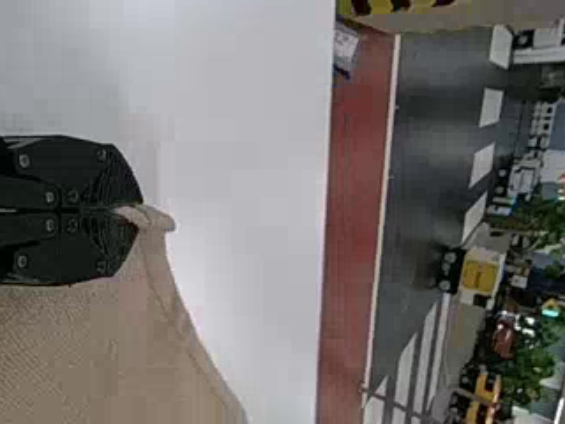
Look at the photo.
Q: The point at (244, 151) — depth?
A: 33.5cm
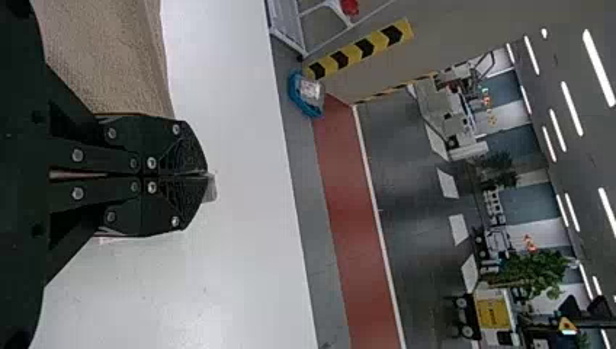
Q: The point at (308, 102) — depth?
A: 212.2cm
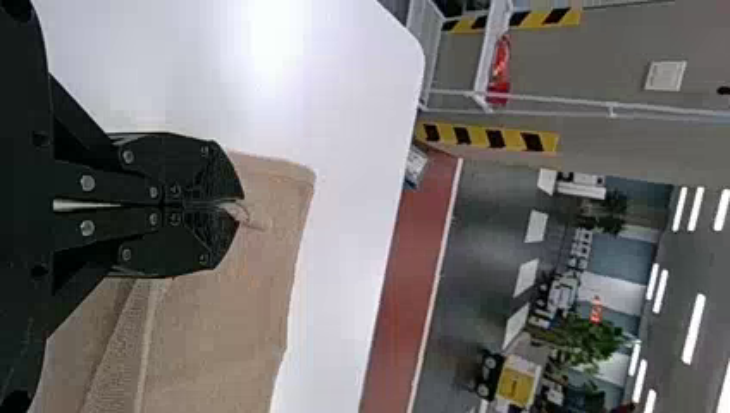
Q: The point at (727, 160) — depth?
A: 146.4cm
